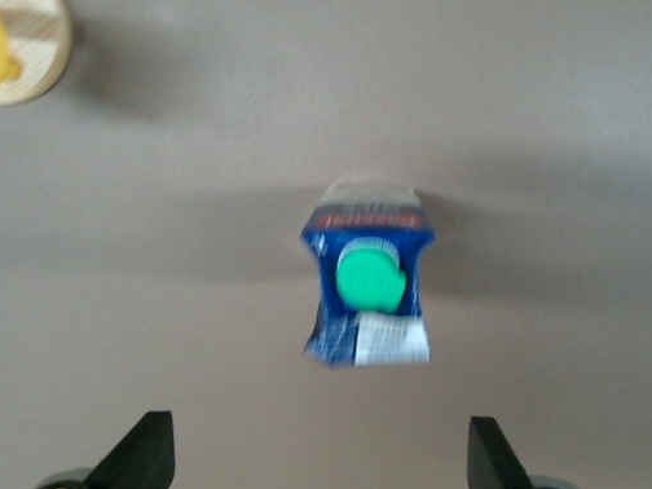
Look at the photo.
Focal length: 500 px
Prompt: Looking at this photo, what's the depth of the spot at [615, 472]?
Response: 0.487m

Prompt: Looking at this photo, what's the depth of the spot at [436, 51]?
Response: 0.411m

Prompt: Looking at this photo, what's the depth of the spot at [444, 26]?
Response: 0.406m

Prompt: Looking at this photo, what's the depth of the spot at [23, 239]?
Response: 0.479m

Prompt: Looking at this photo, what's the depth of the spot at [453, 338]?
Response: 0.468m

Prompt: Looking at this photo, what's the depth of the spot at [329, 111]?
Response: 0.429m

